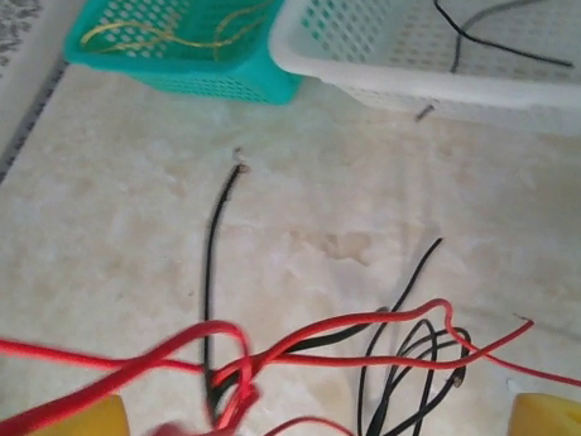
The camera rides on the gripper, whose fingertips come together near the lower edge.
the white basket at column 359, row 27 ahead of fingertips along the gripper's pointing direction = 40.0 cm
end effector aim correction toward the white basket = right: 3.9 cm and up: 4.5 cm
